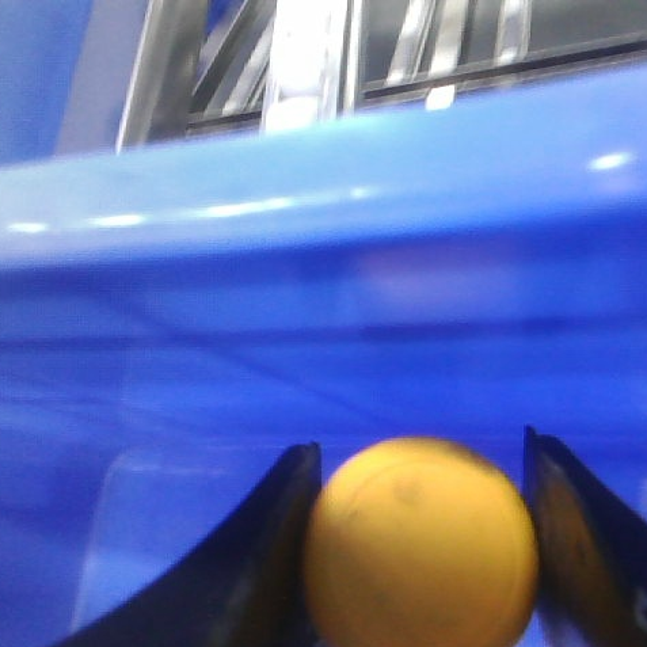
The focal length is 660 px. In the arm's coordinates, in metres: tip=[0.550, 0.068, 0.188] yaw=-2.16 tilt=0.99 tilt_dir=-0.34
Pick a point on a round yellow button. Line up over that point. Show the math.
Round yellow button: pixel (423, 556)
Where the gripper would land: (423, 491)
Gap right in the picture ≈ 0.009 m
Gap up in the picture ≈ -0.017 m
Picture right, in the arm's axes = (cos(yaw), sin(yaw)) = (cos(-2.16), sin(-2.16)) = (-0.556, -0.831)
Picture up, in the arm's axes = (-sin(yaw), cos(yaw)) = (0.831, -0.556)
Move = gap right × picture right + gap up × picture up = 0.009 × (-0.556, -0.831) + (-0.017) × (0.831, -0.556) = (-0.019, 0.002) m
New position = tip + move = (0.550, 0.068) + (-0.019, 0.002) = (0.531, 0.070) m
Length of the move = √((-0.019)² + 0.002²) = 0.019 m
Lined up to begin with (within 0.02 m)? 0.019 < 0.02, so yes
